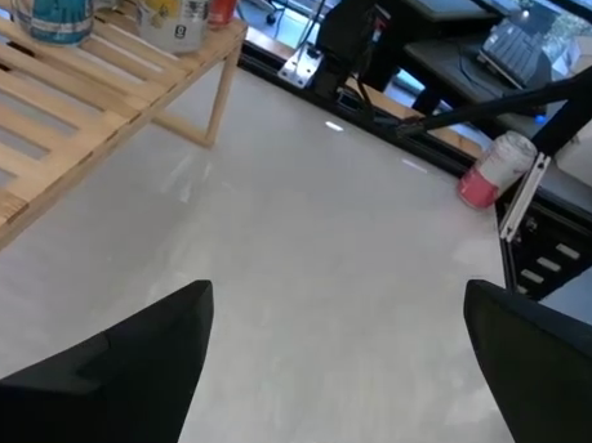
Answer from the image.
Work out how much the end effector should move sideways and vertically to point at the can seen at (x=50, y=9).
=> left: 17 cm; up: 10 cm
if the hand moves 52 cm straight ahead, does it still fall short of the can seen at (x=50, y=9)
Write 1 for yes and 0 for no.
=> 0
